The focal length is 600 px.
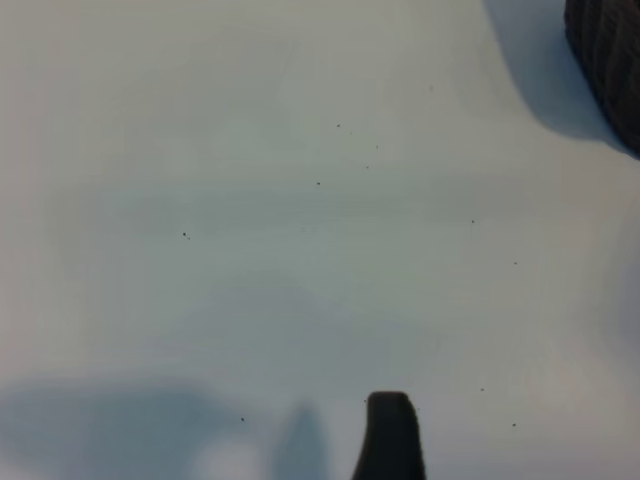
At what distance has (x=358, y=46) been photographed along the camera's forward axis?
0.460m

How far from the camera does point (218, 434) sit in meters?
0.317

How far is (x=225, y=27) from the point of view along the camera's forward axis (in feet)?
1.514

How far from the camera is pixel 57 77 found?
426mm

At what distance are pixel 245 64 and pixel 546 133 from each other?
224mm

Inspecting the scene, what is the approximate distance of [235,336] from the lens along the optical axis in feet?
1.126

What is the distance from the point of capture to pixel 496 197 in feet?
1.315

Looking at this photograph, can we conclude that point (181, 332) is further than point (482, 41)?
No

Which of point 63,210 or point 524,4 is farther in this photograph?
point 524,4

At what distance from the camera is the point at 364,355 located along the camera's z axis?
13.52 inches

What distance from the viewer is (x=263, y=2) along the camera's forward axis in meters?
0.478

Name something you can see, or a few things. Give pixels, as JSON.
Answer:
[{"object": "basket", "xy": [626, 62]}]

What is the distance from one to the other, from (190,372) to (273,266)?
0.079 metres

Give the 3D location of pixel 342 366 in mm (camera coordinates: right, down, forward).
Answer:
(13, 72, 339)

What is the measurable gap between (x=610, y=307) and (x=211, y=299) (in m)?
0.240

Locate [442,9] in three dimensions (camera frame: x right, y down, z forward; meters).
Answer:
(0.099, -0.187, 0.488)

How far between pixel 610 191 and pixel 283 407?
0.856ft

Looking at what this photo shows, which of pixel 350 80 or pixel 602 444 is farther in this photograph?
pixel 350 80
